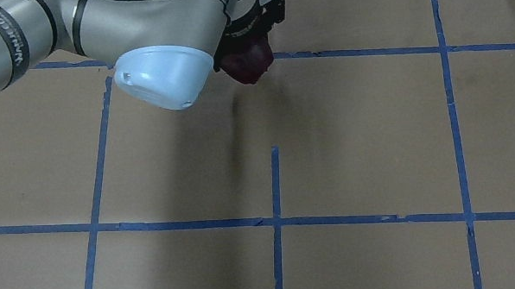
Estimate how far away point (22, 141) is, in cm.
85.2
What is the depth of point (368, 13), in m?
0.90
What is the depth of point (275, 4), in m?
0.74
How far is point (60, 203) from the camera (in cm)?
80.8
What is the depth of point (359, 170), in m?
0.81
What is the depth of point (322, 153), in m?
0.82
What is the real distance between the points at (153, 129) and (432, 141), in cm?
38.5
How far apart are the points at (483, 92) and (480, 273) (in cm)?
24.3
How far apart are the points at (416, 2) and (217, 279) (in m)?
0.49
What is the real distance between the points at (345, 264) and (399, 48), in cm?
31.3
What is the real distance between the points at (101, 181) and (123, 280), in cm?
13.5
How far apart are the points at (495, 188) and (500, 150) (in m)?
0.05
